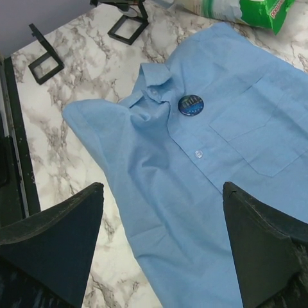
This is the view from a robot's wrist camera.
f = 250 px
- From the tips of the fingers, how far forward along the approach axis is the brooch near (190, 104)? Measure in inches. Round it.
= 10
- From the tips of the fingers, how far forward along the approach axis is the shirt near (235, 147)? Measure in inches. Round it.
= 7
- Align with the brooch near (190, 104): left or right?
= right
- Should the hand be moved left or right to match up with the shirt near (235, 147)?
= right
